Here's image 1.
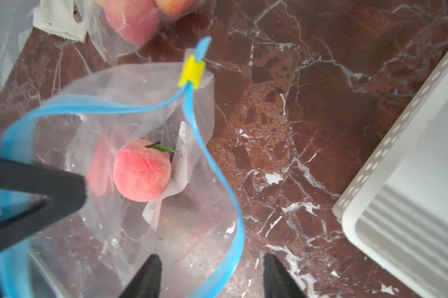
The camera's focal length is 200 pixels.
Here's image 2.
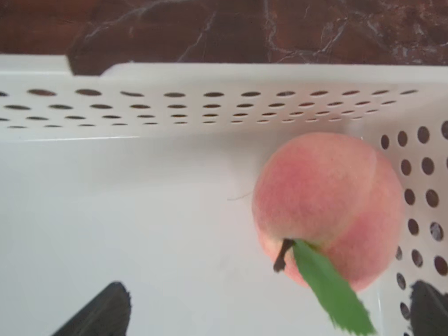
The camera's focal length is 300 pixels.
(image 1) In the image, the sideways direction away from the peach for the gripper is right.
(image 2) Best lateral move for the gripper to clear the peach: left.
